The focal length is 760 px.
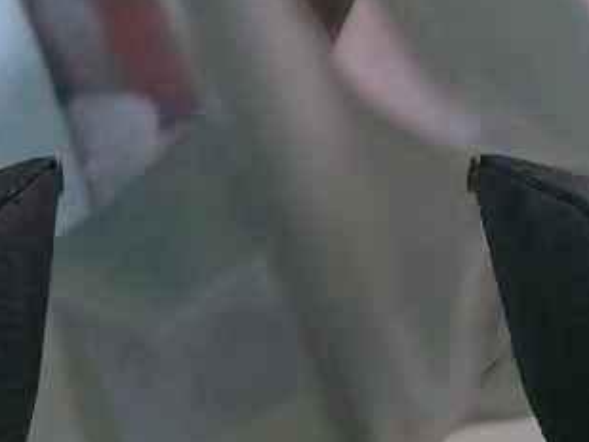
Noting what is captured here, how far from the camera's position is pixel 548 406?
0.286ft

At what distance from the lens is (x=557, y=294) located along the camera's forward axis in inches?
3.37

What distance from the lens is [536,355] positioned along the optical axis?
9.0 centimetres

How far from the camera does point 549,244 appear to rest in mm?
87

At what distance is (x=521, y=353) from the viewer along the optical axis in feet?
0.31

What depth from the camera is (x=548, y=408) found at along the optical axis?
0.09 metres

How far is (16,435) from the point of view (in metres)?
0.08

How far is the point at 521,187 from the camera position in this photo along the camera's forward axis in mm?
93
